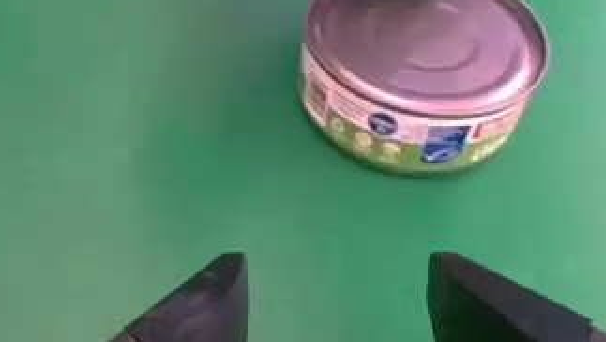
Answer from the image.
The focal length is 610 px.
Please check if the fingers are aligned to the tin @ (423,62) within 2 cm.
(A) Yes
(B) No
B
